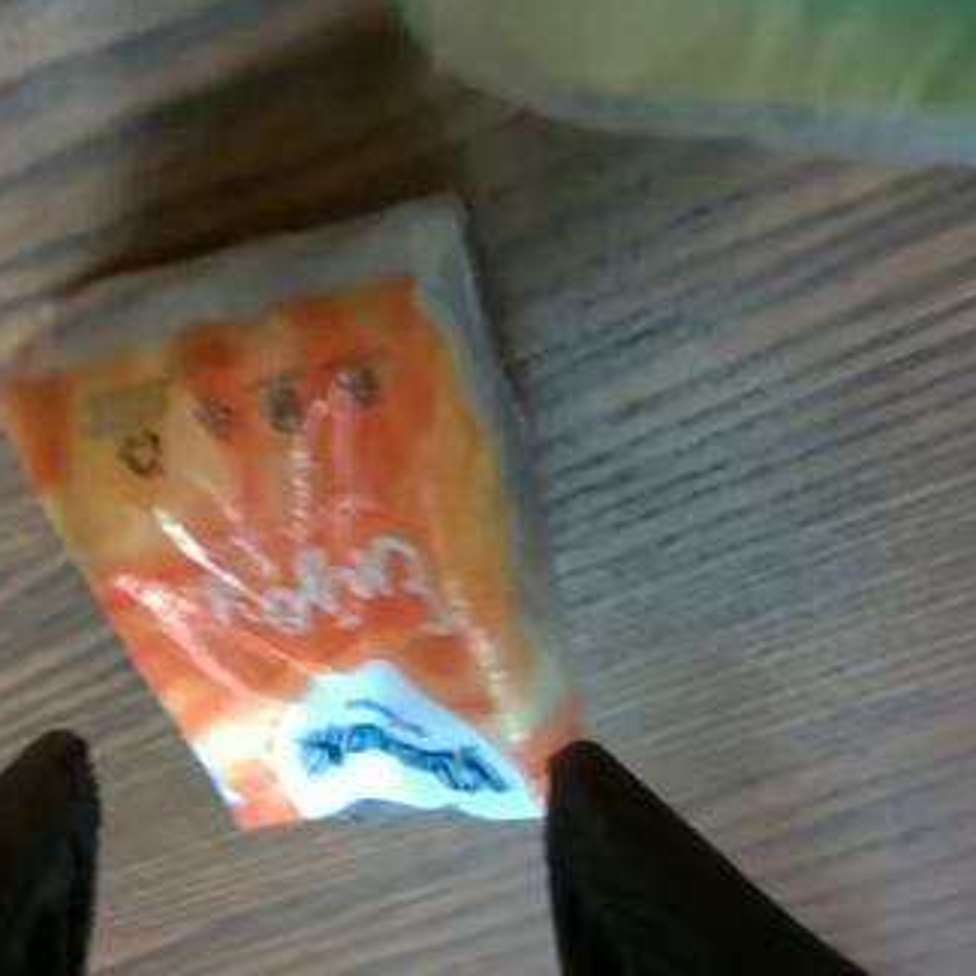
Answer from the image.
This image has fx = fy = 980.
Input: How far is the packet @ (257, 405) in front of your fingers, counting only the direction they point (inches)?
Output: 0.6 inches
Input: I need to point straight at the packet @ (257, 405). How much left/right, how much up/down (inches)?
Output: left 0.3 inches, up 1.3 inches
